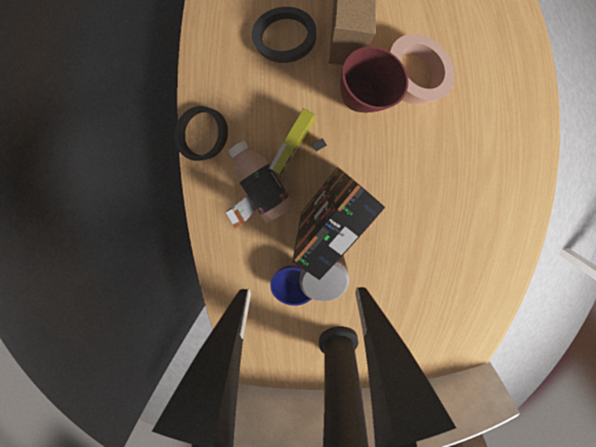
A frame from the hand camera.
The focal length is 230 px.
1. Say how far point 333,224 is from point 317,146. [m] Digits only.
0.140
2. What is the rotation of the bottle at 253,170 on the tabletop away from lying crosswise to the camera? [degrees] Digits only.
58
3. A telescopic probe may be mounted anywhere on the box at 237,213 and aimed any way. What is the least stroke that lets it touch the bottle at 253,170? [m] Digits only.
0.007
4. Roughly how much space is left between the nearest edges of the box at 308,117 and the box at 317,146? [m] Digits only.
0.016
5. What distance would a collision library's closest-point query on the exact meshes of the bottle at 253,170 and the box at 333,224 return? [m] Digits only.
0.020
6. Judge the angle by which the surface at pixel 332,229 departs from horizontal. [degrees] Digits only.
0
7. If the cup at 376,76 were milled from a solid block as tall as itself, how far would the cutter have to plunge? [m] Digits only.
0.105
